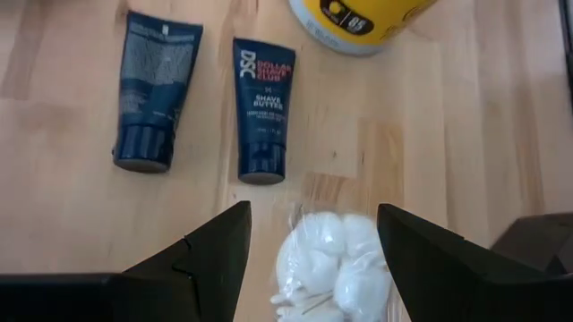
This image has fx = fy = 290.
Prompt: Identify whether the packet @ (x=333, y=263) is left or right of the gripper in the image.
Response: Right

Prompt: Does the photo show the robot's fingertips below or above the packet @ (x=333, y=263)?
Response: Above

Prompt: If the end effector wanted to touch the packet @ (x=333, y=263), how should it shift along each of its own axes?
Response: Right by 1.7 centimeters; down by 6.2 centimeters; forward by 4.9 centimeters

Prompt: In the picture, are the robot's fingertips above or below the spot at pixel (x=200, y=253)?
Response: Above

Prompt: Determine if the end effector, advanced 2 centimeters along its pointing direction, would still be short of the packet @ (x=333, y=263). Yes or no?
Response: Yes

